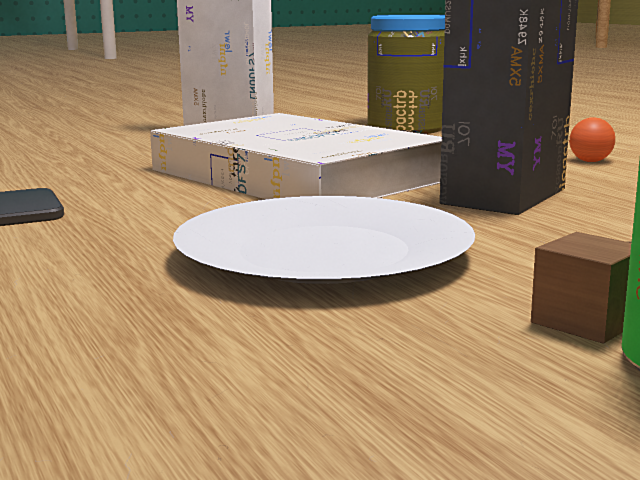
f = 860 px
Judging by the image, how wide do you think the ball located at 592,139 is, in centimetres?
3.9 cm
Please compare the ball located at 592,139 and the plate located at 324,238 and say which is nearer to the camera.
the plate
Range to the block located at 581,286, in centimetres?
38.4 cm
